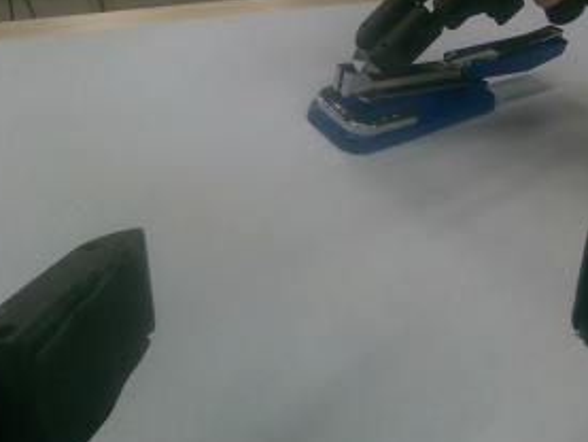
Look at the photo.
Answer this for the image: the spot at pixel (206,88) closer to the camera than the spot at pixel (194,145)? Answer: nope
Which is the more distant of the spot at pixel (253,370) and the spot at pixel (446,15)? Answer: spot at pixel (446,15)
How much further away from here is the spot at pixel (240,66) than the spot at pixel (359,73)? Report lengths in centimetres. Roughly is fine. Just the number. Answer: 8
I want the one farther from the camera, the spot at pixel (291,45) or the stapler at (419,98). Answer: spot at pixel (291,45)
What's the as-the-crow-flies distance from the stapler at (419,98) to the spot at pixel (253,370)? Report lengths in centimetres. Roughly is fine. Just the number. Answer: 20
